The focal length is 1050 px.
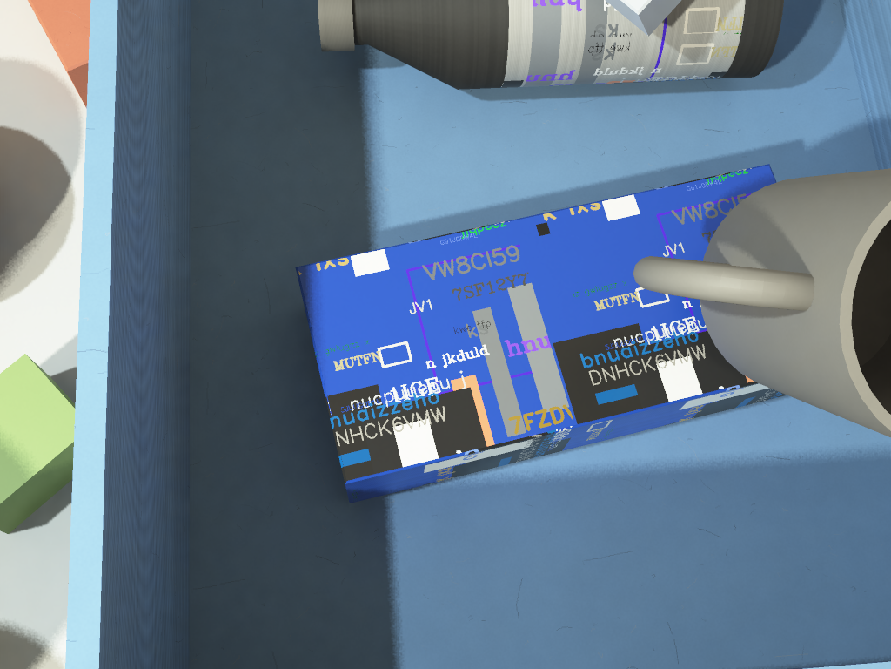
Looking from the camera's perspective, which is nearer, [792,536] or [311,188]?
[792,536]

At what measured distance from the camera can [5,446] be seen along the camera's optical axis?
0.360 meters

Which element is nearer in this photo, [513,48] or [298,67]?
[513,48]

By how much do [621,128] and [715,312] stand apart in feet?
0.404

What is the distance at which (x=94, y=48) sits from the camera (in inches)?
12.08

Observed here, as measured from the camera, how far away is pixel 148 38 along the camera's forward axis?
1.164ft

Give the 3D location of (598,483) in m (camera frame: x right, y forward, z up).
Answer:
(0.057, 0.391, -0.055)

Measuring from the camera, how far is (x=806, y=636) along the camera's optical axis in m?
0.376

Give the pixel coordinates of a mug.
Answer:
(816, 293)

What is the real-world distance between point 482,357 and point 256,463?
9.4 centimetres

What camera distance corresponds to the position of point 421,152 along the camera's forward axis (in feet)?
1.418

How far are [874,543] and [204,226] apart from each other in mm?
282

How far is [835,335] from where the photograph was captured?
0.258 m

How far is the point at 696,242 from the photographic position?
15.05 inches

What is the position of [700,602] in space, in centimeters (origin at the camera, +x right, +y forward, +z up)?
(9.2, 37.8, -9.6)

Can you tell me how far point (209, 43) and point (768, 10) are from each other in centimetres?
22.7

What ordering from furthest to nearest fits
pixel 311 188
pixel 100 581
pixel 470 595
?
pixel 311 188 → pixel 470 595 → pixel 100 581

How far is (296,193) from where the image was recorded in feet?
1.389
